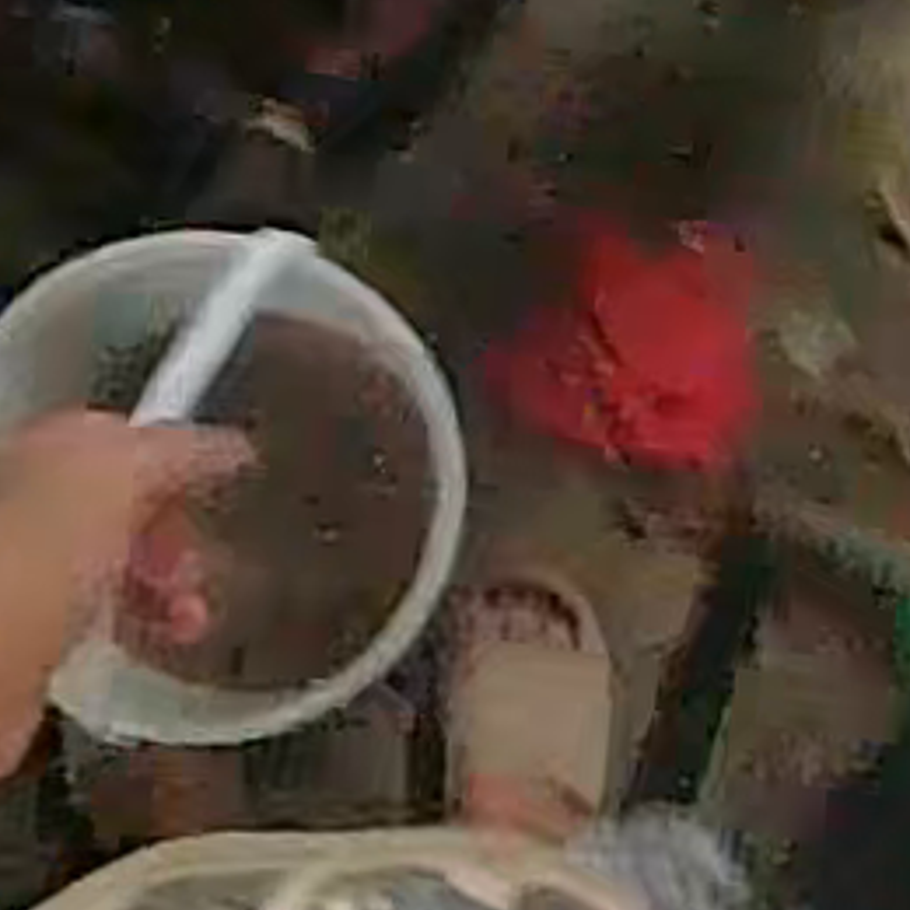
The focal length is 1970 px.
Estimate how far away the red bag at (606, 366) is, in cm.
162.0
